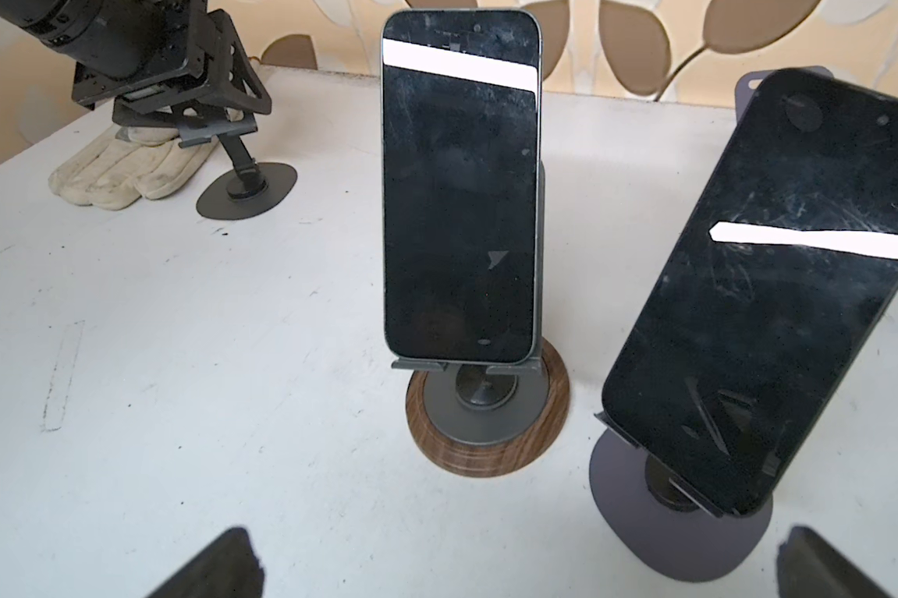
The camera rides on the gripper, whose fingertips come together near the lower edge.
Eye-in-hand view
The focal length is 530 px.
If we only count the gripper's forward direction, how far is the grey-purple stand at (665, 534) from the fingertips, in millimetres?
104 mm

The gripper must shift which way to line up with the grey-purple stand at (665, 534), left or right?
right

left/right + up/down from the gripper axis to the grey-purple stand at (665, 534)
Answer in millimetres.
70 mm right, 127 mm down

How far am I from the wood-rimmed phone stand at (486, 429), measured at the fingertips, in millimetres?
187 mm

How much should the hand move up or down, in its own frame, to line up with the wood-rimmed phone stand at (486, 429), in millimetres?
111 mm down

